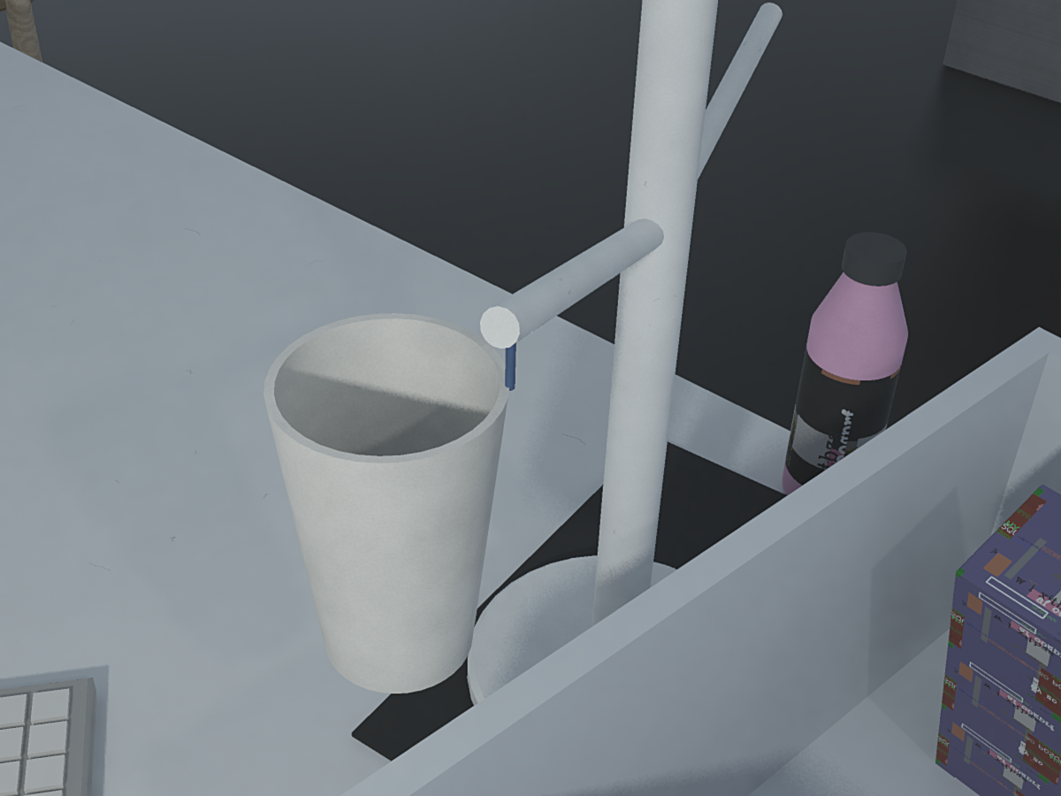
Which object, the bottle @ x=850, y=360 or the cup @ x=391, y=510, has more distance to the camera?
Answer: the bottle
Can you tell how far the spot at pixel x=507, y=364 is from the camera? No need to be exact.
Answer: around 0.42 metres
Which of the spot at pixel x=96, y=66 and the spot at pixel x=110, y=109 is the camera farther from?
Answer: the spot at pixel x=96, y=66
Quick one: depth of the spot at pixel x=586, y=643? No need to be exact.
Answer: around 0.48 metres
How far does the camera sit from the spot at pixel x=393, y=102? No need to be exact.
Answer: around 2.71 metres
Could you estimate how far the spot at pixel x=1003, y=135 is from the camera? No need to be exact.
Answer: around 2.67 metres
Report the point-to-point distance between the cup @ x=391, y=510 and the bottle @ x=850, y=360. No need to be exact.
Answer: around 0.37 metres
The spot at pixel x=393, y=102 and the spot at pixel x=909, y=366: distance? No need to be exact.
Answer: around 1.16 metres
